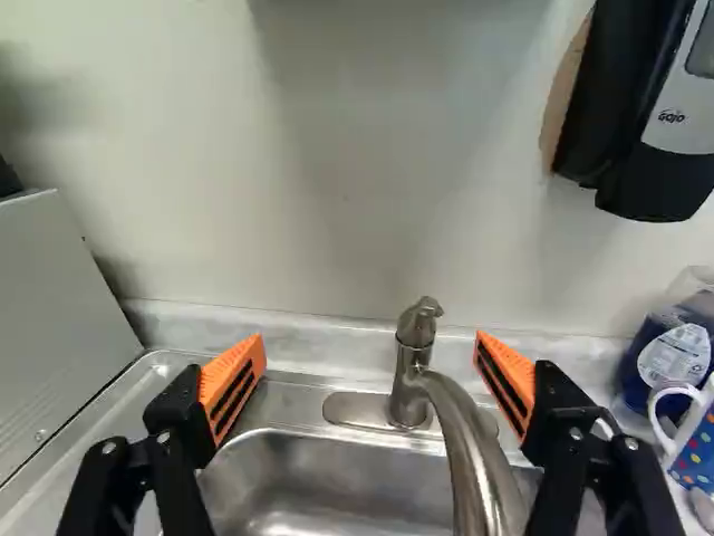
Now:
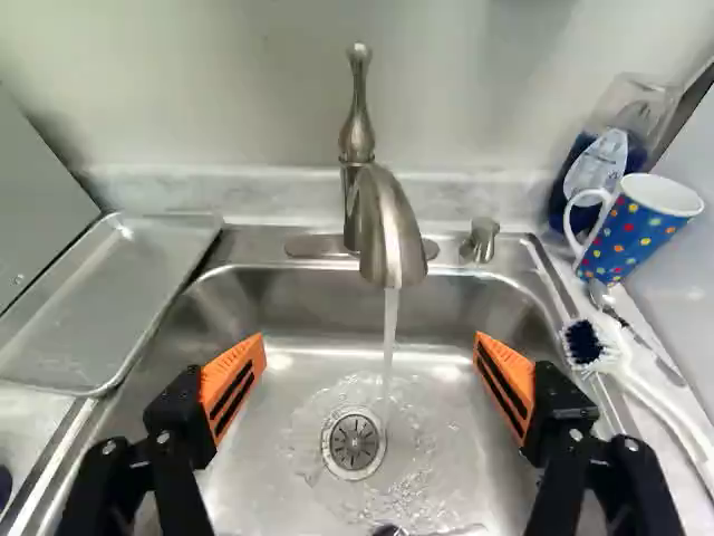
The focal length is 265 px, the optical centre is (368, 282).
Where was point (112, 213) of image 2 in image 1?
[153, 351]
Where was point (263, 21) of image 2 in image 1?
[335, 211]
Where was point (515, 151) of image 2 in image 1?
[575, 321]
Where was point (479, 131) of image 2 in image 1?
[535, 302]
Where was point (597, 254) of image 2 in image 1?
[696, 459]
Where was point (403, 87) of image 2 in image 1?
[459, 264]
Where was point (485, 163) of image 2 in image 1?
[543, 330]
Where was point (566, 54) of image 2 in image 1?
[626, 246]
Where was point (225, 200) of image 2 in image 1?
[267, 345]
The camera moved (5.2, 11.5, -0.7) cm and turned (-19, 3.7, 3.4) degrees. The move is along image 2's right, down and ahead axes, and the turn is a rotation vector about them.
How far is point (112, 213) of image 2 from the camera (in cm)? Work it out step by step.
Same point in image 1: (153, 351)
Lens distortion: small
Corrected for the turn = (153, 351) rotated by (19, -3.7, -3.4) degrees = (134, 276)
Shift in y = 276 − 213 = 63 px
Pixels from centre = 276 − 282 = -6 px
Depth = (focal length × move down − pixels from centre × move ahead) ÷ shift = (265 × 11.5 − (-6) × (-0.7)) ÷ 63 = (3047.5 − 4.2) ÷ 63 = 3043.3 ÷ 63 = 48.3 cm
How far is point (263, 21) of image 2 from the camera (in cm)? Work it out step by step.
Same point in image 1: (335, 211)
Lens distortion: too large to triangulate
Estimated depth ≈ 31.6 cm
